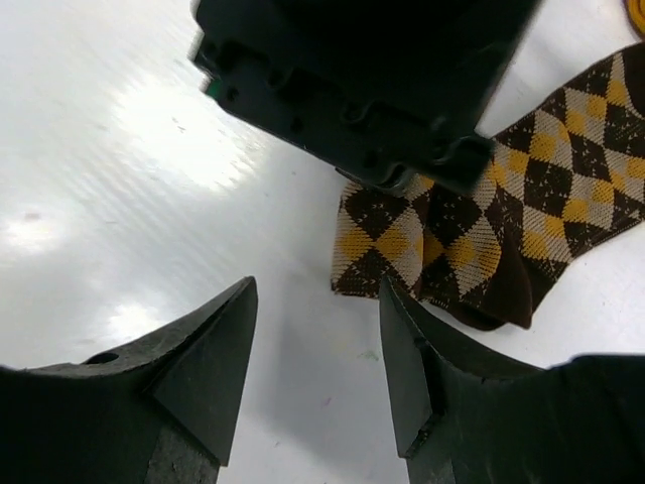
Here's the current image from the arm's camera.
Question: Please estimate how far the brown-and-tan diamond-check sock located at <485, 254> lies ahead of the gripper tips along its pointing axis. In cm, please.
Answer: 3.4

Question: The brown-and-tan diamond-check sock located at <485, 254> is on the left or the right of the end effector?
Answer: right

